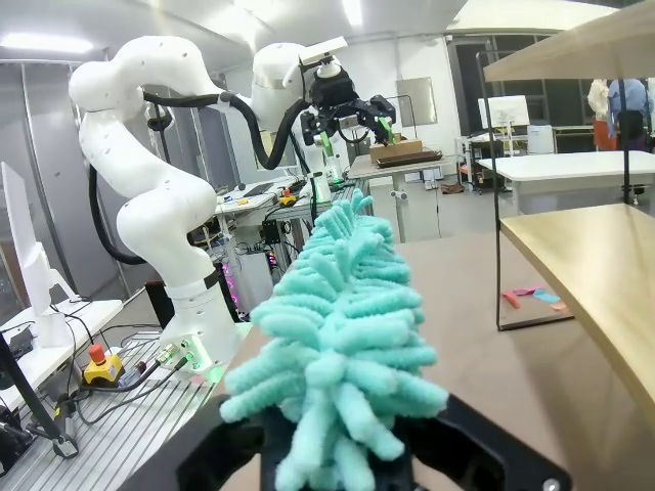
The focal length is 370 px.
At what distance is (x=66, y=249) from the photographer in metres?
2.863

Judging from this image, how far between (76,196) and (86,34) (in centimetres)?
157.3

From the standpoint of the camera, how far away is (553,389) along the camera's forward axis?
0.338 m

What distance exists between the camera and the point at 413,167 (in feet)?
6.626

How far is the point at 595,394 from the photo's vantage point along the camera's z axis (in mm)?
307

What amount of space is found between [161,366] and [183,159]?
4397 mm

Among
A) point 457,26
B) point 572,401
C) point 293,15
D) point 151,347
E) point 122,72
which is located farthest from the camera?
point 457,26

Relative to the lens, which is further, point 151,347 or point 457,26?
point 457,26

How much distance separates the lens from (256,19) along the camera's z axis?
356.5 centimetres

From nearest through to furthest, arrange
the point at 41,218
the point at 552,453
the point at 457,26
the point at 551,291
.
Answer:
1. the point at 552,453
2. the point at 551,291
3. the point at 41,218
4. the point at 457,26

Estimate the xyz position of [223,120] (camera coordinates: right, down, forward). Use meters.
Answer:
(-1.635, -2.120, 5.374)

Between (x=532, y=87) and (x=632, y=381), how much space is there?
7185 millimetres

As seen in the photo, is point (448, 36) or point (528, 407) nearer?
point (528, 407)

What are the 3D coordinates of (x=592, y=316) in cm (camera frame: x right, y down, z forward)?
(17.6, 4.1, 19.7)

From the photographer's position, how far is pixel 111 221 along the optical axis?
3.431m

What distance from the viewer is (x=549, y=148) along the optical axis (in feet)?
14.446

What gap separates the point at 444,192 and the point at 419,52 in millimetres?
2455

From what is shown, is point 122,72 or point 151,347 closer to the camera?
point 122,72

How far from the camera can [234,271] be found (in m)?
2.443

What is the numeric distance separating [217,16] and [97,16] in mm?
1349

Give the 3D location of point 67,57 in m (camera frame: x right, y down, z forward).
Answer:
(-2.571, -1.946, 2.590)

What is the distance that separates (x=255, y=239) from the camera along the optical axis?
255.4 cm

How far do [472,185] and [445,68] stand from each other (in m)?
2.125
